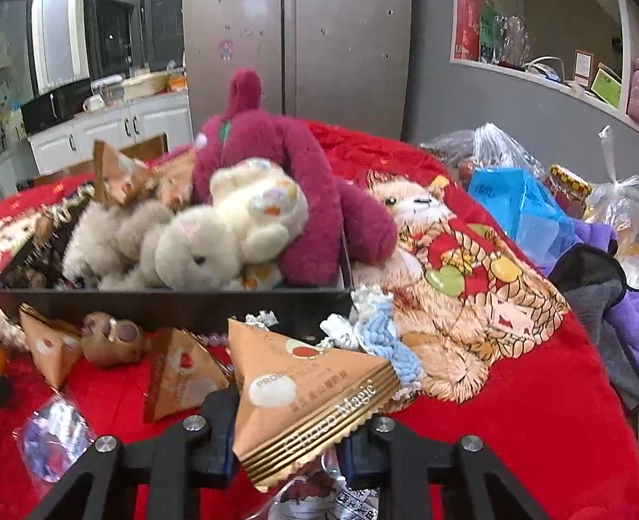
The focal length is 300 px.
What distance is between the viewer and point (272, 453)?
2.47 inches

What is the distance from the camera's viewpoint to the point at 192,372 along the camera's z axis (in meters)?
0.12

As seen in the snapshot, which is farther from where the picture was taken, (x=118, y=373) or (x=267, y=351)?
(x=118, y=373)

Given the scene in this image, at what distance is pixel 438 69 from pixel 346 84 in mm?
373

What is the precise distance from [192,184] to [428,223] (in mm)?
216

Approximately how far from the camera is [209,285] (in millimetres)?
165

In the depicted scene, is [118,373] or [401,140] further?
[401,140]

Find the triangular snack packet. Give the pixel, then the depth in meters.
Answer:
(308, 394), 0.076 meters

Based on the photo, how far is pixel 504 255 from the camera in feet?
0.80

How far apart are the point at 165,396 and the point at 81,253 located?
5.40 inches

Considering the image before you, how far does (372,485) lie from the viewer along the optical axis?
0.204 ft

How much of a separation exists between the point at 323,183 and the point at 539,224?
0.23 metres

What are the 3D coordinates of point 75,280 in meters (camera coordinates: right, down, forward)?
(-0.182, 0.011, 0.168)

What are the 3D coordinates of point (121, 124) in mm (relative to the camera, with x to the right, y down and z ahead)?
(-1118, -829, 1321)

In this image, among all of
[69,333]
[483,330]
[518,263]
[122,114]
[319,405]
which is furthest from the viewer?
[122,114]

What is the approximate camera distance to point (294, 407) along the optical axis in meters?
0.07

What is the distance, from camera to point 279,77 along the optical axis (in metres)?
1.01

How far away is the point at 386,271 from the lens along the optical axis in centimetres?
23.6
